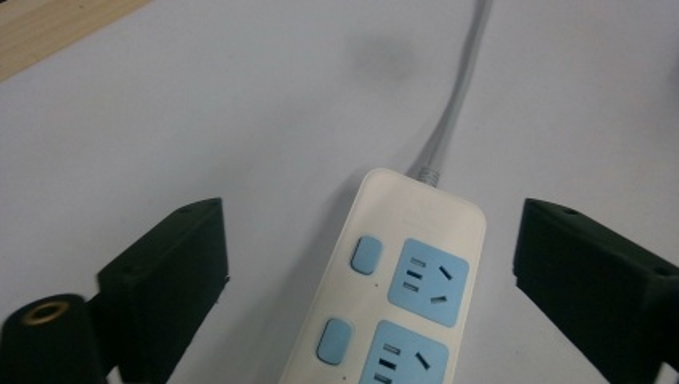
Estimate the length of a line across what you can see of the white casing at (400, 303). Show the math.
Actual size ≈ 6.9 cm
Opposite edges: (326, 272), (462, 329)
Size in pixels = √((462 - 326)² + (329 - 272)²) = 147 px
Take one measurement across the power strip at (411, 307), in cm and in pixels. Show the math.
Actual size ≈ 7.0 cm
Opposite edges: (325, 271), (462, 329)
Size in pixels = √((462 - 325)² + (329 - 271)²) = 149 px
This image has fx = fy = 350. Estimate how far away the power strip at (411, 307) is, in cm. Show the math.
Distance = focal length · actual size / size in pixels = 350 · 7.0 / 149 = 16.4 cm
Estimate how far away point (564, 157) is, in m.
0.24
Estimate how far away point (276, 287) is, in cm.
19.1
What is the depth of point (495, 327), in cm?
19.3
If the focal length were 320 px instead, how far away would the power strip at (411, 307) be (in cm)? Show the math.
Distance = focal length · actual size / size in pixels = 320 · 7.0 / 149 = 15.0 cm
